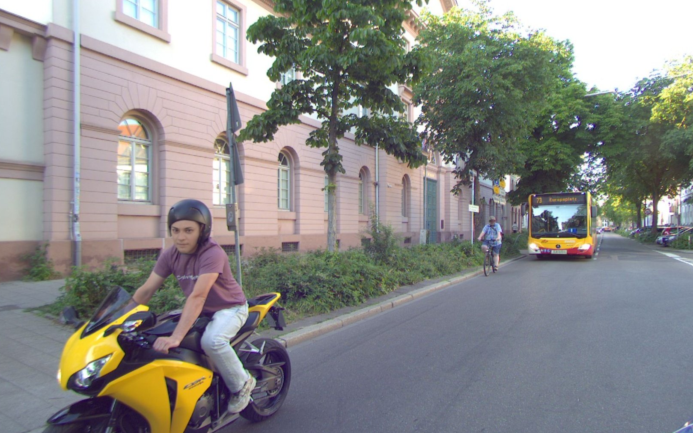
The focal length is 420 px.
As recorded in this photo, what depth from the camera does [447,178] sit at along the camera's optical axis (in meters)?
32.1

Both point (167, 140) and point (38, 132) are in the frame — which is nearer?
point (38, 132)

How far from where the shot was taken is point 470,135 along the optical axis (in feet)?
61.3

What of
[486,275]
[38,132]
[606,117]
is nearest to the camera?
[38,132]

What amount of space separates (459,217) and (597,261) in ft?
59.1

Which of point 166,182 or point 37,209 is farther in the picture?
point 166,182

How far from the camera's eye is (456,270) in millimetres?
13139

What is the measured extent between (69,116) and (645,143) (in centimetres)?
3346

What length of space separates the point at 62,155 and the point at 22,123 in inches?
38.7

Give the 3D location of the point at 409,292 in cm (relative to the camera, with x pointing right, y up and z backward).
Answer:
(138, -160, -929)

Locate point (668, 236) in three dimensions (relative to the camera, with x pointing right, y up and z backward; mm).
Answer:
(23512, -1423, -31044)

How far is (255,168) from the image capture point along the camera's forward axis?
15.0 m

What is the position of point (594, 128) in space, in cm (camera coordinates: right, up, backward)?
(1896, 650, -3265)

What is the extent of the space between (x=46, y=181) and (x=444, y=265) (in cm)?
1053

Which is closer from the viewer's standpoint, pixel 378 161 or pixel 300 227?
pixel 300 227

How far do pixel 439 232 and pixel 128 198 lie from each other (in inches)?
930

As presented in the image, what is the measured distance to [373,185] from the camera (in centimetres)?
2243

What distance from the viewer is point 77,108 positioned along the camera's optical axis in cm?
980

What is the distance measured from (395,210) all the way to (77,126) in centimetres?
1636

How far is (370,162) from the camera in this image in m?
22.2

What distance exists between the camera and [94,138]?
1025 cm

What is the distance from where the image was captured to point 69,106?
979 centimetres

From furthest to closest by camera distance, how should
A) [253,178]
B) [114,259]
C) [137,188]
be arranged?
[253,178] > [137,188] > [114,259]
